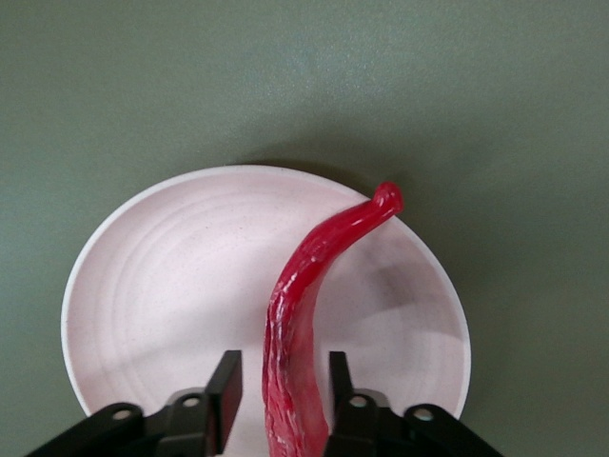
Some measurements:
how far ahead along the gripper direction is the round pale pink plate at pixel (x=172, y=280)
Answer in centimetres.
2.7 centimetres

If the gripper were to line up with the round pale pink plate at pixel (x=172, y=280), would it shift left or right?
left

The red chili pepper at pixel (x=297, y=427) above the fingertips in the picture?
no

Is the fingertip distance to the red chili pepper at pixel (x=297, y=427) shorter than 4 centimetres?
yes

